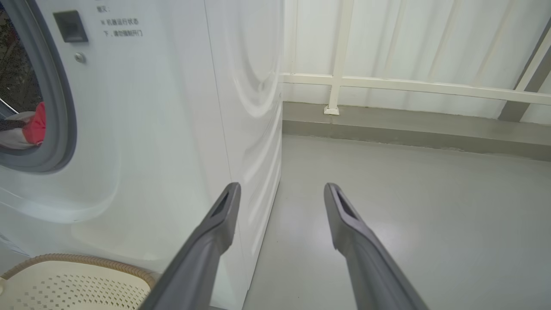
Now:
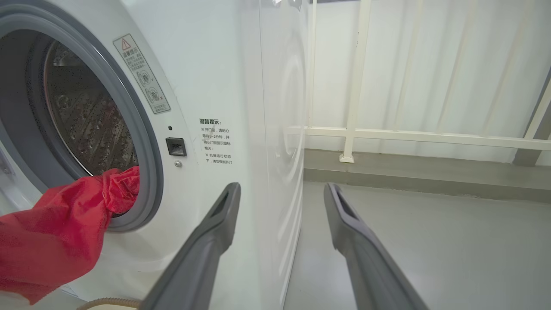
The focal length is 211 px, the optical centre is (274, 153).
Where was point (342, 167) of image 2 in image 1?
[327, 119]
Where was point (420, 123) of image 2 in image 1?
[412, 72]
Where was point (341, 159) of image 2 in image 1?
[325, 111]
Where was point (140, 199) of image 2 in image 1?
[50, 125]
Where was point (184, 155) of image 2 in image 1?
[84, 40]
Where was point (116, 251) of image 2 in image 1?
[48, 199]
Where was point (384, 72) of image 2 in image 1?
[377, 10]
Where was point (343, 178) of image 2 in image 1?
[327, 130]
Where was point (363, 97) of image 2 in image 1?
[353, 40]
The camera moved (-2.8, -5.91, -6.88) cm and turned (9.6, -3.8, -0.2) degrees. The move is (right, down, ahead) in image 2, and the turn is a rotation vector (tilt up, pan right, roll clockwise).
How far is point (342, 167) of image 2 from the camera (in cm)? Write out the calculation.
Match in image 1: (327, 119)
Lens distortion: small
Without the rotation = (327, 119) rotated by (-9.6, 3.8, 0.2) degrees = (341, 155)
Parallax in y = 155 - 167 = -12 px
Pixels from centre = 155 - 153 = 2 px
Depth = (focal length · move down - pixels from centre · move ahead) / parallax = (211 · (-5.91) - 2 · (-6.88)) / (-12) = (-1247.01 - (-13.76)) / (-12) = -1233.25 / (-12) = 102.8 cm
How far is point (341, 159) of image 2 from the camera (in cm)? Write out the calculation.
Match in image 1: (325, 111)
Lens distortion: small
Without the rotation = (325, 111) rotated by (-9.6, 3.8, 0.2) degrees = (339, 147)
Parallax in y = 147 - 159 = -12 px
Pixels from centre = 147 - 153 = -6 px
Depth = (focal length · move down - pixels from centre · move ahead) / parallax = (211 · (-5.91) - (-6) · (-6.88)) / (-12) = (-1247.01 - 41.28) / (-12) = -1288.29 / (-12) = 107.4 cm
